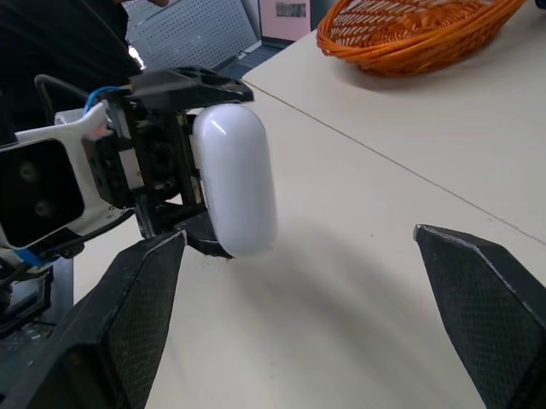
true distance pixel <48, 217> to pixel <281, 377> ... 19.1 centimetres.
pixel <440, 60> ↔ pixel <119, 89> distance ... 39.0 centimetres.
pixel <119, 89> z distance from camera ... 15.1 centimetres.
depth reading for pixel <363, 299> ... 26.5 centimetres.
